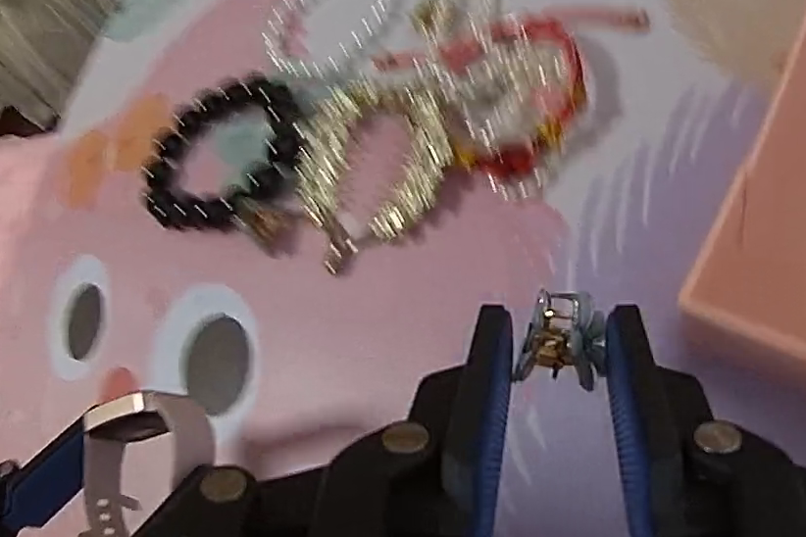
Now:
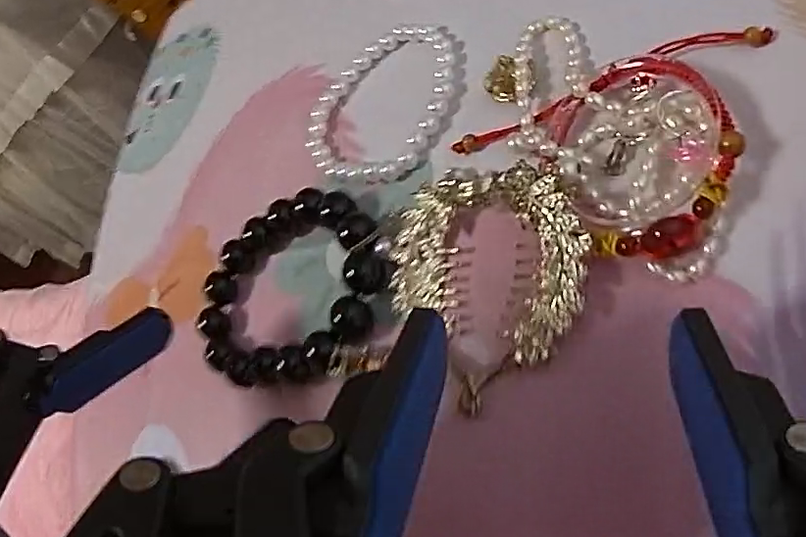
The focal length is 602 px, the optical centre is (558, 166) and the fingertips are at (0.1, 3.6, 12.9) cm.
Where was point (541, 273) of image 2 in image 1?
[409, 171]
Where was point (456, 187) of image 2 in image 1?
[365, 93]
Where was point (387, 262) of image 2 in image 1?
[301, 143]
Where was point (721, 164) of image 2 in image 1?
[562, 112]
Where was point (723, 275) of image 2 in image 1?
[547, 203]
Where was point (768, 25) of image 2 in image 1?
[646, 13]
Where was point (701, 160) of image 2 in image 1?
[550, 106]
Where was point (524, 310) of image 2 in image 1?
[390, 197]
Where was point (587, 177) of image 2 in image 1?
[465, 104]
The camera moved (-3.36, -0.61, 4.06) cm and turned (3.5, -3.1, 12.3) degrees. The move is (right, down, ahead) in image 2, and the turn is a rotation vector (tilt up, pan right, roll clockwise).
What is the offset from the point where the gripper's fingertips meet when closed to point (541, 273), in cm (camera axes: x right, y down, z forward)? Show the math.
Match in image 1: (409, 171)
Lens distortion: small
Corrected for the turn = (409, 171) rotated by (-3.5, 3.1, -12.3) degrees = (451, 235)
Disparity in x = 451 - 541 = -90 px
Pixels from centre = 451 - 558 = -107 px
Depth = (focal length * move right - pixels from centre * move ahead) / disparity = (602 * (-3.36) - (-107) * 4.06) / (-90) = (-2022.72 - (-434.42)) / (-90) = -1588.3 / (-90) = 17.6 cm
Right of the camera = (x - centre x) * depth / focal length = (541 - 558) * 17.6 / 602 = -0.5 cm
Down from the camera = (y - centre y) * depth / focal length = (273 - 166) * 17.6 / 602 = 3.1 cm
From the fingertips = (right, down, depth) - fingertips = (-0.5, 3.1, 17.6) - (0.1, 3.6, 12.9) = (-0.6, -0.5, 4.7) cm
Between the fingers? no
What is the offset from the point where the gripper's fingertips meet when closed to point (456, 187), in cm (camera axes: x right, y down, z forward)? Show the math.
Match in image 1: (365, 93)
Lens distortion: too large to triangulate
Estimated depth ≈ 19.2 cm
Right of the camera = (x - centre x) * depth / focal length = (456 - 558) * 19.2 / 602 = -3.3 cm
Down from the camera = (y - centre y) * depth / focal length = (187 - 166) * 19.2 / 602 = 0.7 cm
From the fingertips = (right, down, depth) - fingertips = (-3.3, 0.7, 19.2) - (0.1, 3.6, 12.9) = (-3.4, -2.9, 6.3) cm
Between the fingers? no
